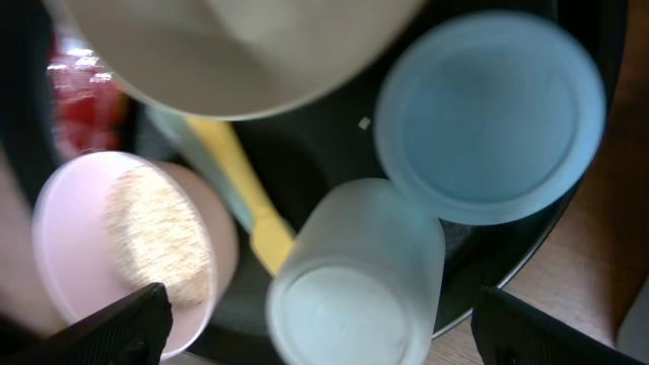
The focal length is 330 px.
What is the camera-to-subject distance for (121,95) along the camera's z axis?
8.29 inches

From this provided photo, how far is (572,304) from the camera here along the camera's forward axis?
0.17 m

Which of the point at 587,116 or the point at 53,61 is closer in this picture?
the point at 587,116

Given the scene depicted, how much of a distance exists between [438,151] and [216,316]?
0.663 ft

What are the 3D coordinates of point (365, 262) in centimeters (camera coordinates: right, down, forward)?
(1.4, 2.6, 10.6)

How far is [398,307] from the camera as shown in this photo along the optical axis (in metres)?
0.10

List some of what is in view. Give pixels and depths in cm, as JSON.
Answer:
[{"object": "light-blue cup", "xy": [491, 116], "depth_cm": 8.7}, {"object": "yellow utensil", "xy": [243, 183], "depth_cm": 19.7}, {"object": "white cup", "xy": [354, 274], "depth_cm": 10.4}]

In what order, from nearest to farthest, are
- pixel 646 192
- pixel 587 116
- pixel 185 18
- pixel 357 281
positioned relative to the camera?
1. pixel 587 116
2. pixel 357 281
3. pixel 646 192
4. pixel 185 18

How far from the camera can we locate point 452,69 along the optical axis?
88 millimetres

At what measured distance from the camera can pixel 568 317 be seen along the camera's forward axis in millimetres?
170

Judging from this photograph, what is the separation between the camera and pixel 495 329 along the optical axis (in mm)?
84

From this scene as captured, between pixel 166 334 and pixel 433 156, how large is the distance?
0.09 m

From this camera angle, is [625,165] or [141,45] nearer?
[625,165]

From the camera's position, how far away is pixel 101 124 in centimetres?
21.5

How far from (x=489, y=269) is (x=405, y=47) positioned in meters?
0.12

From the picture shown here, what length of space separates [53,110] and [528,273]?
1.070ft

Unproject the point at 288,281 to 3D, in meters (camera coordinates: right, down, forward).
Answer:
(-0.011, 0.034, 0.111)

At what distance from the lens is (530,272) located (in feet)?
0.56
